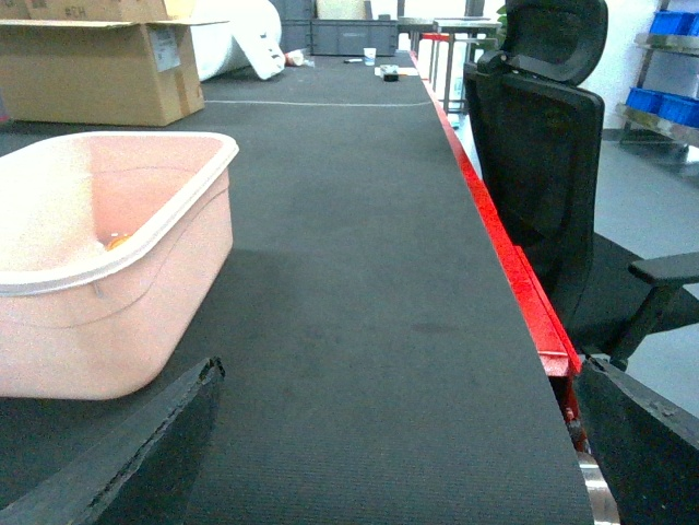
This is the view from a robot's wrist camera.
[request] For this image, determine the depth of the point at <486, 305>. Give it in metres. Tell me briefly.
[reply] The depth of the point at <486, 305> is 0.486 metres.
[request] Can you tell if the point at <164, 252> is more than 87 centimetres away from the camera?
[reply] no
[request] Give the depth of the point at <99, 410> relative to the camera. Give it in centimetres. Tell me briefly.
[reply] From the viewpoint of this photo, the point at <99, 410> is 35.9 centimetres away.
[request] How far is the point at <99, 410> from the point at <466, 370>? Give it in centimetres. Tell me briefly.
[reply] Straight-line distance, the point at <99, 410> to the point at <466, 370>: 31.6 centimetres.
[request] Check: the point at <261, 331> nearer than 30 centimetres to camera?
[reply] no
